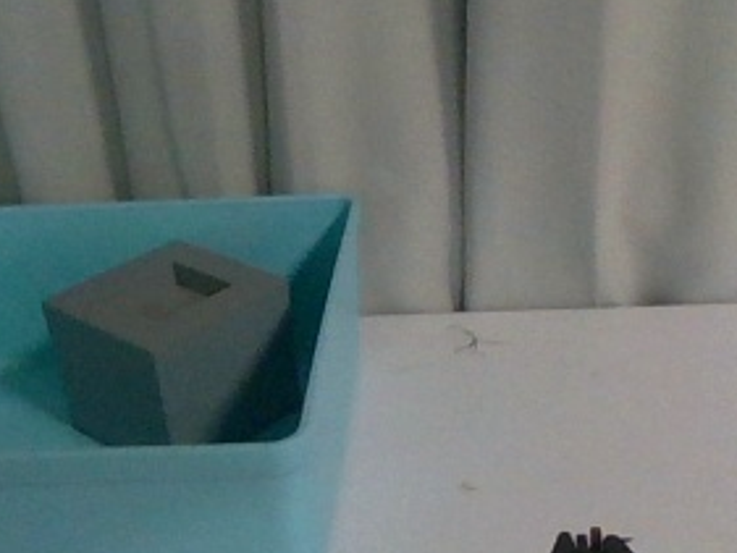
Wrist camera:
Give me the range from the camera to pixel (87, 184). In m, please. It's 0.652 m away.
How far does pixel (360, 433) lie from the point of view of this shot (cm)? 57.2 cm or so.
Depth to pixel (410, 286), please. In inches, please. Estimated at 26.8 in.
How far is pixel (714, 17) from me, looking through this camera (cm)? Roughly 57.1 cm from the viewpoint.
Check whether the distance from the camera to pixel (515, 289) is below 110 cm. Yes.
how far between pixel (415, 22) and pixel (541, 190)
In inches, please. The distance is about 4.9 in.
